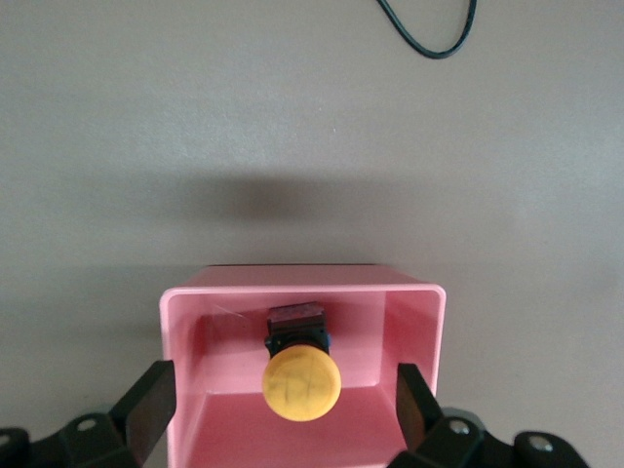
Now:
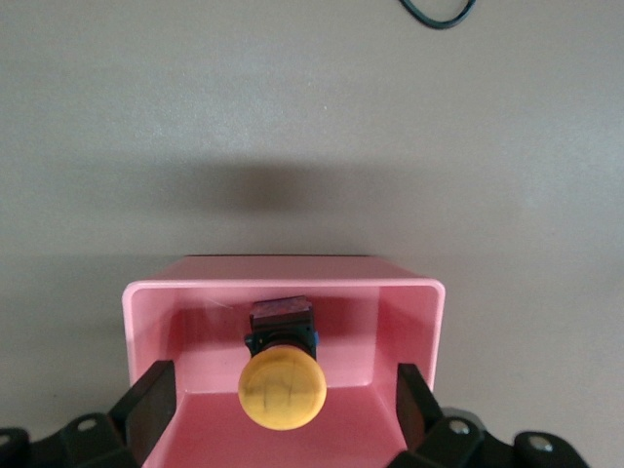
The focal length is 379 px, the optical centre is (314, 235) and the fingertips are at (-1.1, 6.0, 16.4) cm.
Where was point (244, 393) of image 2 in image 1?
[267, 388]
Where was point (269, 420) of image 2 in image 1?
[290, 412]
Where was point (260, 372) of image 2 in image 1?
[282, 368]
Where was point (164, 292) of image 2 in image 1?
[192, 299]
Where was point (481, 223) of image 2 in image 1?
[478, 233]
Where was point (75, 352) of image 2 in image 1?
[105, 356]
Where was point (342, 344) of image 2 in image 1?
[351, 347]
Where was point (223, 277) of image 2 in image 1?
[243, 284]
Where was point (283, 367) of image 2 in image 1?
[303, 363]
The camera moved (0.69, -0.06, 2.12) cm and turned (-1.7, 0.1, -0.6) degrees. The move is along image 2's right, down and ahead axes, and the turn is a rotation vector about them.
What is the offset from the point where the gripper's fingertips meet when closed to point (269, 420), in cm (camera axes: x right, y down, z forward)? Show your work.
In image 1: (290, 412)
Lens distortion: small
Without the rotation = (290, 412) rotated by (1.7, -0.1, 0.6) degrees = (288, 398)
Disparity in y = 398 - 420 = -22 px
Pixels from centre = 398 - 235 = 163 px
Depth = (focal length × move down - pixels from centre × move ahead) / disparity = (379 × (-0.06) - 163 × 2.12) / (-22) = (-22.74 - 345.56) / (-22) = -368.3 / (-22) = 16.7 cm
Right of the camera = (x - centre x) × depth / focal length = (269 - 314) × 16.7 / 379 = -2.0 cm
Down from the camera = (y - centre y) × depth / focal length = (420 - 235) × 16.7 / 379 = 8.2 cm
Offset = (right, down, depth) - fingertips = (-2.0, 8.2, 16.7) - (-1.1, 6.0, 16.4) = (-0.9, 2.2, 0.3) cm
Between the fingers? no
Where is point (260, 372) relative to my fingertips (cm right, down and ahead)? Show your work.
In image 1: (282, 368)
Lens distortion: small
Without the rotation = (282, 368) rotated by (1.7, -0.1, 0.6) degrees = (280, 355)
Disparity in x = 280 - 260 = 20 px
Pixels from centre = 280 - 314 = -34 px
Depth = (focal length × move right - pixels from centre × move ahead) / disparity = (379 × 0.69 - (-34) × 2.12) / 20 = (261.51 - (-72.08)) / 20 = 333.59 / 20 = 16.7 cm
Right of the camera = (x - centre x) × depth / focal length = (260 - 314) × 16.7 / 379 = -2.4 cm
Down from the camera = (y - centre y) × depth / focal length = (372 - 235) × 16.7 / 379 = 6.0 cm
Offset = (right, down, depth) - fingertips = (-2.4, 6.0, 16.7) - (-1.1, 6.0, 16.4) = (-1.3, 0.0, 0.3) cm
Between the fingers? yes
